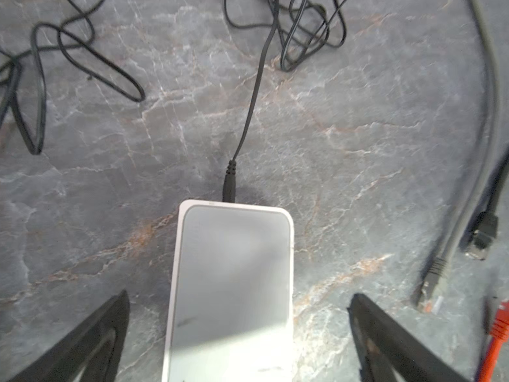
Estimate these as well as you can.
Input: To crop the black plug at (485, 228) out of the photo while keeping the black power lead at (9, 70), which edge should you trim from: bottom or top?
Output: Bottom.
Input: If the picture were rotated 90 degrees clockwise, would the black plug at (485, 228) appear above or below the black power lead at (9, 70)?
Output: Below.
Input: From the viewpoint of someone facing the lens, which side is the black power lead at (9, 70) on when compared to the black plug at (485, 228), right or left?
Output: Right.
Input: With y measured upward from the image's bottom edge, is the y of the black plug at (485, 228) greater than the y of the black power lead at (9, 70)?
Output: No.
